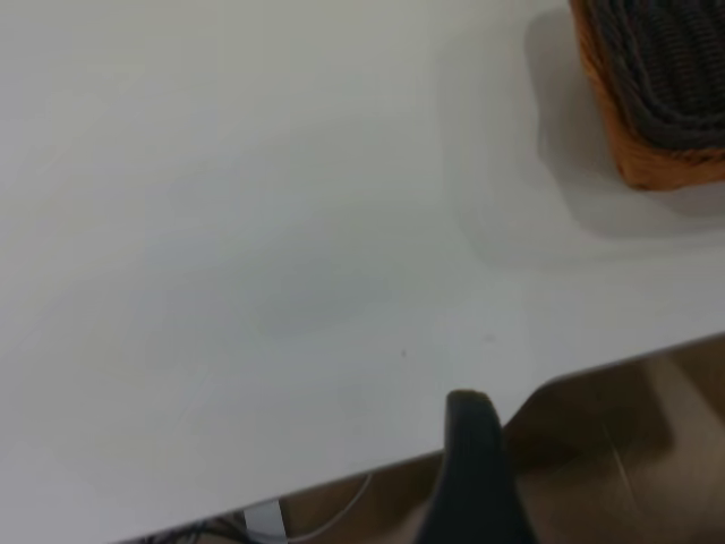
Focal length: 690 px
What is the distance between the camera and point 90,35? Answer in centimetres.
About 57.9 centimetres.
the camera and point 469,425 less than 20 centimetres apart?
Yep
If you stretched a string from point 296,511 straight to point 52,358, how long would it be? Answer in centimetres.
It's about 65.6 centimetres.
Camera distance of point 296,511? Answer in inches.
About 41.7 inches.
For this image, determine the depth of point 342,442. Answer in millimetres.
I'd say 456 millimetres.
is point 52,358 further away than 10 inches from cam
Yep
